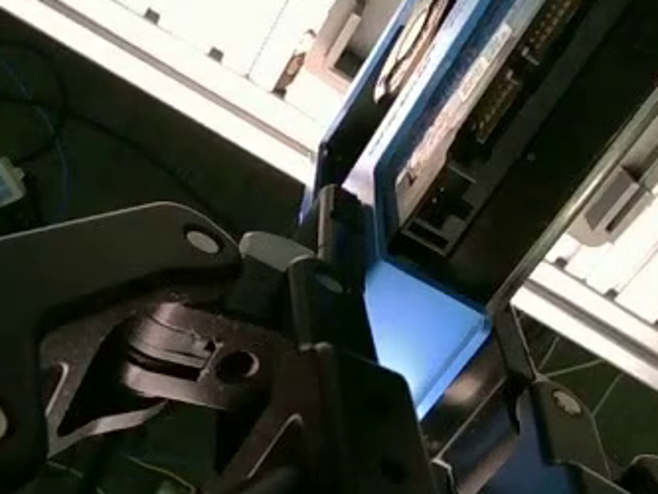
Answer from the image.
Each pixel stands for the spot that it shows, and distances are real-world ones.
What's the distance between the spot at pixel (287, 455) and the spot at pixel (508, 206)?
About 0.067 meters.
What is the distance between the camera and the spot at pixel (508, 206)?
About 0.137 meters.
how far away is the spot at pixel (305, 421) from the camera in this shot
It's 0.090 meters away.
